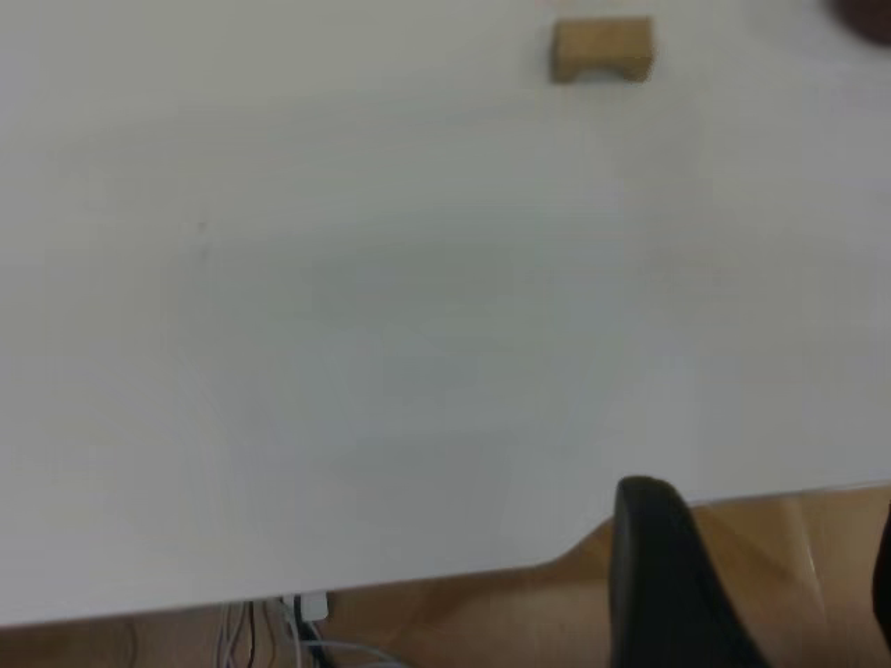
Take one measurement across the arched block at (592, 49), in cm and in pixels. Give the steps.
Actual size ≈ 6.8 cm
Endpoints: (550, 50), (654, 48)
Apparent size = √((654 - 550)² + (50 - 48)²) = 104 px
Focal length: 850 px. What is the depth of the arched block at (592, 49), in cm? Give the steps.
Distance = focal length × actual size / apparent size = 850 × 6.8 / 104 = 55.6 cm
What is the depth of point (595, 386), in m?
0.516
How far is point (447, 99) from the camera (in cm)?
58.9
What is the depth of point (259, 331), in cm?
53.5
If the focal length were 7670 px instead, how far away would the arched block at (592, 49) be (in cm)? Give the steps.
Distance = focal length × actual size / apparent size = 7670 × 6.8 / 104 = 501.5 cm
